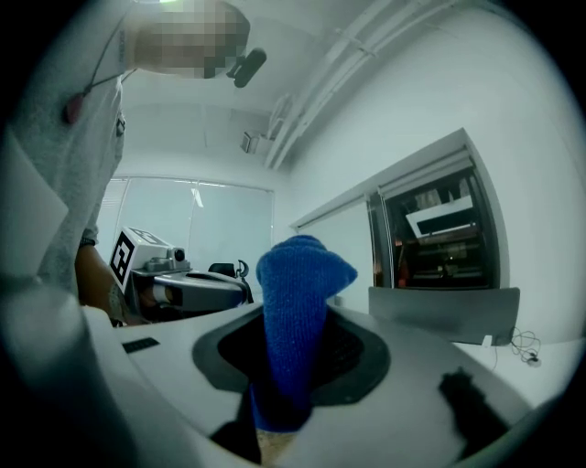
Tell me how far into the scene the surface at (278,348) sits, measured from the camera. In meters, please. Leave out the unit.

0.074

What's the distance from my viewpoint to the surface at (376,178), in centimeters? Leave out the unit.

90.8

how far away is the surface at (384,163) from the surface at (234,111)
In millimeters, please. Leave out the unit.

2675

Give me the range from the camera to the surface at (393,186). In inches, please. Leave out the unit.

35.4

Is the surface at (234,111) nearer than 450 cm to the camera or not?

Yes.

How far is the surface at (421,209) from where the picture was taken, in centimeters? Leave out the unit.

86.2

